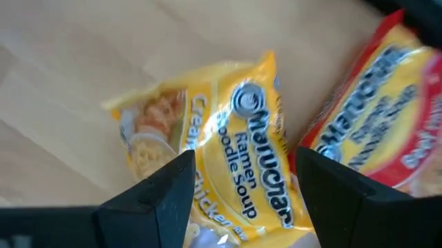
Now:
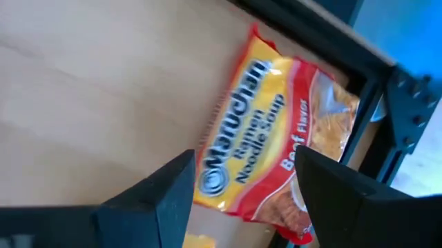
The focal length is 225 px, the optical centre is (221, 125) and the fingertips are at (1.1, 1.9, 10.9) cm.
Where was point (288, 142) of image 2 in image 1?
[414, 137]
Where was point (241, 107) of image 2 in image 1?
[369, 90]
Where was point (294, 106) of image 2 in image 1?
[427, 99]
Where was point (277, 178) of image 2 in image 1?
[396, 174]
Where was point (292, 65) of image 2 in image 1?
[431, 56]
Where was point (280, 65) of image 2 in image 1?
[419, 54]
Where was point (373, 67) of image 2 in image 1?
out of view
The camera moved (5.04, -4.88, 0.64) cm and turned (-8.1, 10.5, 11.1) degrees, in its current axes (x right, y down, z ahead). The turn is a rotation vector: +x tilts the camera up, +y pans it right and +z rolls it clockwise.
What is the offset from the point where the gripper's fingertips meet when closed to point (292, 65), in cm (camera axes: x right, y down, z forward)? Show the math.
In image 1: (431, 56)
Lens distortion: small
With the camera's turn undone = (431, 56) rotated by (8.1, -10.5, -11.1) degrees = (357, -2)
Disparity in y = -2 - 65 = -67 px
Pixels from centre = -2 - 125 = -127 px
Depth = (focal length · move down - pixels from centre · move ahead) / disparity = (225 · (-4.88) - (-127) · 0.64) / (-67) = (-1098 - (-81.28)) / (-67) = -1016.72 / (-67) = 15.2 cm
Right of the camera = (x - centre x) · depth / focal length = (292 - 221) · 15.2 / 225 = 4.8 cm
Down from the camera = (y - centre y) · depth / focal length = (65 - 125) · 15.2 / 225 = -4.1 cm
From the fingertips = (right, down, depth) - fingertips = (4.8, -4.1, 15.2) - (1.1, 1.9, 10.9) = (3.7, -6.0, 4.3) cm
Between the fingers? no
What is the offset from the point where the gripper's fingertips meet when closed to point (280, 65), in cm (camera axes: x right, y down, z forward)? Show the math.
In image 1: (419, 54)
Lens distortion: small
With the camera's turn undone = (419, 54) rotated by (8.1, -10.5, -11.1) degrees = (347, -3)
Disparity in y = -3 - 65 = -68 px
Pixels from centre = -3 - 125 = -128 px
Depth = (focal length · move down - pixels from centre · move ahead) / disparity = (225 · (-4.88) - (-128) · 0.64) / (-68) = (-1098 - (-81.92)) / (-68) = -1016.08 / (-68) = 14.9 cm
Right of the camera = (x - centre x) · depth / focal length = (280 - 221) · 14.9 / 225 = 3.9 cm
Down from the camera = (y - centre y) · depth / focal length = (65 - 125) · 14.9 / 225 = -4.0 cm
From the fingertips = (right, down, depth) - fingertips = (3.9, -4.0, 14.9) - (1.1, 1.9, 10.9) = (2.8, -5.9, 4.0) cm
Between the fingers? no
